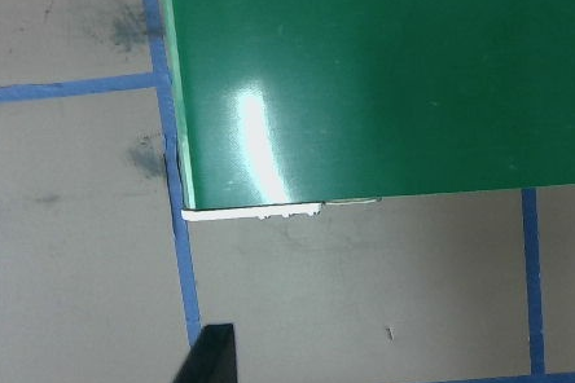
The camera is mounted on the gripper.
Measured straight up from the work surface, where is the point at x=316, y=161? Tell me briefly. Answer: It's 0.070 meters up.
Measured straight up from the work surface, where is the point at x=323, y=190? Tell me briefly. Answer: Its height is 0.072 meters.
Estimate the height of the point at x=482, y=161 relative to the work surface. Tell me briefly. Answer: Its height is 0.071 meters.
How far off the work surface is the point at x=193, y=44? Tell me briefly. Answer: It's 0.068 meters up.
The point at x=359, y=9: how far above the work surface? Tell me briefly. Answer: Its height is 0.067 meters.
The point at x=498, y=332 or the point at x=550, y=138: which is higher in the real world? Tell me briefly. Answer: It's the point at x=550, y=138.
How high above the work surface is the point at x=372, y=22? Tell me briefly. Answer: Its height is 0.067 meters.
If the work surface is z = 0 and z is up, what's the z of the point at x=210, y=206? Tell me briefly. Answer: It's 0.071 meters up.
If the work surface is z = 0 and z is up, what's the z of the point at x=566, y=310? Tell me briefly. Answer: It's 0.000 meters up.
